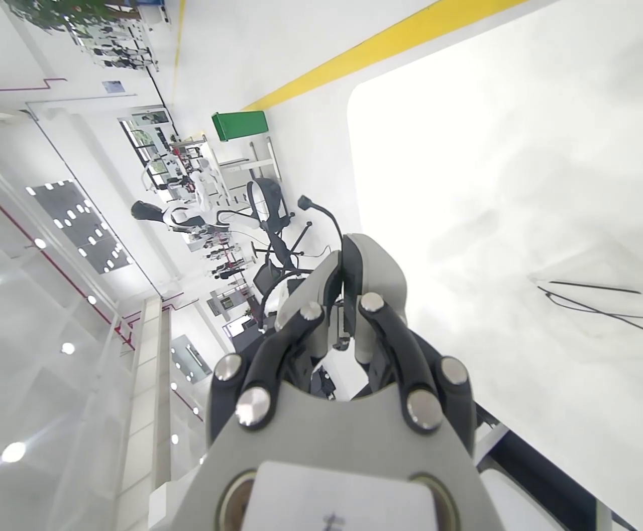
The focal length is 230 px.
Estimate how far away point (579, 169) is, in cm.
21.1
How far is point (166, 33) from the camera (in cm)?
428.9
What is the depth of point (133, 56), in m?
5.097
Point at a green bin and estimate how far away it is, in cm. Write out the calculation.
Pixel: (228, 124)
Edges: (215, 128), (264, 117)
Size in the image = √((264 - 215)² + (128 - 117)²) = 50 px
True size ≈ 49.1 cm
Depth = focal length · true size / size in the image = 230 · 49.1 / 50 = 225.9 cm
